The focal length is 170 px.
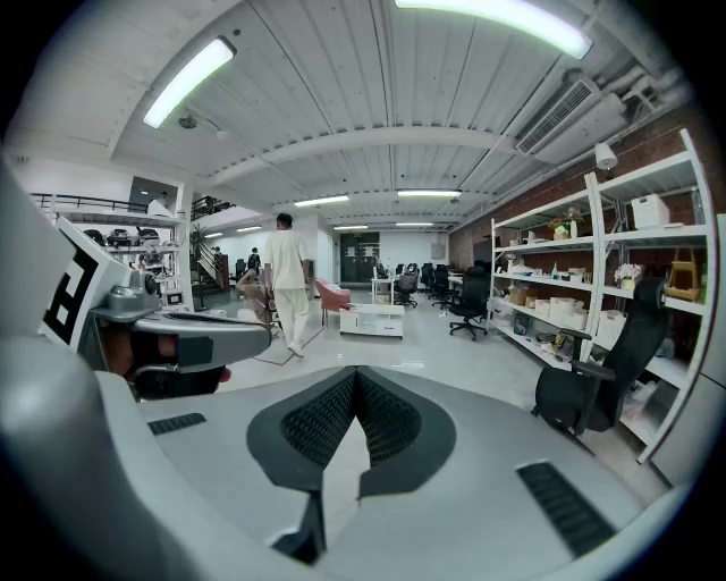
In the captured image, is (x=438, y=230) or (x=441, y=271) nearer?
(x=441, y=271)

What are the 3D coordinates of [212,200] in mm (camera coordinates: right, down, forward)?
(-5586, -3266, 4927)

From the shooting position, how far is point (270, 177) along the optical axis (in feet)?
9.385

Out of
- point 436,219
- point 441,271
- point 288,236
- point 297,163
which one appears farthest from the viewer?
point 436,219

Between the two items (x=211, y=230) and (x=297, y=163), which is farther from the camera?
(x=211, y=230)

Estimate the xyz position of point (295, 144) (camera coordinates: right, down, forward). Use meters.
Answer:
(-0.904, -2.000, 1.935)

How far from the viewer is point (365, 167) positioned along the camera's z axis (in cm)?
273.8

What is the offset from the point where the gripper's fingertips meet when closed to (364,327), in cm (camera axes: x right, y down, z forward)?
(8.7, 59.1, 251.3)

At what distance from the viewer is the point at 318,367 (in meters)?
1.814

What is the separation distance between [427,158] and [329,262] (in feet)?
15.289

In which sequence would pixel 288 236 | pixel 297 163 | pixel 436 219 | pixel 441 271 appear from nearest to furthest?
pixel 288 236
pixel 297 163
pixel 441 271
pixel 436 219

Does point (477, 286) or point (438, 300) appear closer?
point (477, 286)

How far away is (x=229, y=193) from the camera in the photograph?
3.025m

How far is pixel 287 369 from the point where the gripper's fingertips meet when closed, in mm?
2006

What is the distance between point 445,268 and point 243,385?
5.039 metres

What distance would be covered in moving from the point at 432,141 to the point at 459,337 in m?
2.855

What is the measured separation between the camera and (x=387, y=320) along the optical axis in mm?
2548

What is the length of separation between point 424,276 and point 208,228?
26.801ft

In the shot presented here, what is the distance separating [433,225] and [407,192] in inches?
126.72

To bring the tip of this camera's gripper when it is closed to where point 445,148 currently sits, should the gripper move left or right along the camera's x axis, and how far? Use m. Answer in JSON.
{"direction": "right", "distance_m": 1.281}

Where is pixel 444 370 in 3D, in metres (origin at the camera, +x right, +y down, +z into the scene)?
(0.937, 0.938, 1.676)

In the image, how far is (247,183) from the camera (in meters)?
2.923

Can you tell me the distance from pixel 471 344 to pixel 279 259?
2878 millimetres

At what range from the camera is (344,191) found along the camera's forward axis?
377.4 centimetres

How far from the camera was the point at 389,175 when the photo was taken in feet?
9.843

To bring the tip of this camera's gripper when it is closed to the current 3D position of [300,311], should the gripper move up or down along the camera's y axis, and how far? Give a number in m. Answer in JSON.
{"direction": "down", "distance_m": 0.263}

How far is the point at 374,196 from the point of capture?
12.486 feet
